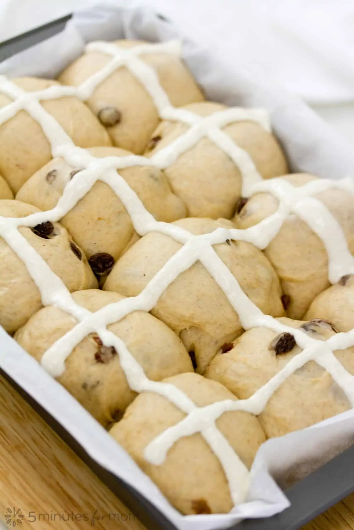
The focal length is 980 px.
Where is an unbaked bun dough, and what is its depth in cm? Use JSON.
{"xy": [199, 288], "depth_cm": 40.3}
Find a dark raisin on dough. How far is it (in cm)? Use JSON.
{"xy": [318, 324], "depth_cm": 40.6}
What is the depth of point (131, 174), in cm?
43.7
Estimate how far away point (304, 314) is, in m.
0.44
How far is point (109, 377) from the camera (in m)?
0.37
